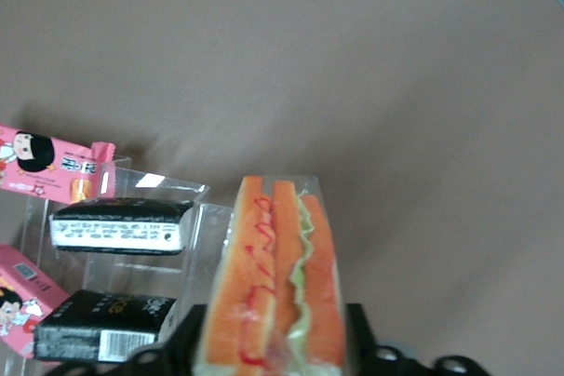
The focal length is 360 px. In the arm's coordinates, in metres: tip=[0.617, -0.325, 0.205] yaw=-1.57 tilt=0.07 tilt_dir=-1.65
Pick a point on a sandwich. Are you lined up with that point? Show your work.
Sandwich: at (275, 275)
Spot straight below the gripper: (279, 316)
Gap right in the picture ≈ -0.002 m
Gap up in the picture ≈ 0.022 m
Picture right, in the arm's axes = (cos(yaw), sin(yaw)) = (cos(-1.57), sin(-1.57)) = (0.001, -1.000)
Picture up, in the arm's axes = (-sin(yaw), cos(yaw)) = (1.000, 0.001)
Move = gap right · picture right + gap up · picture up = -0.002 · (0.001, -1.000) + 0.022 · (1.000, 0.001) = (0.022, 0.002) m
Goal = tip + move = (0.617, -0.325) + (0.022, 0.002) = (0.639, -0.323) m
Distance to move = √(0.022² + 0.002²) = 0.022 m
Lined up (within 0.02 m)? 0.022 ≥ 0.02, so no
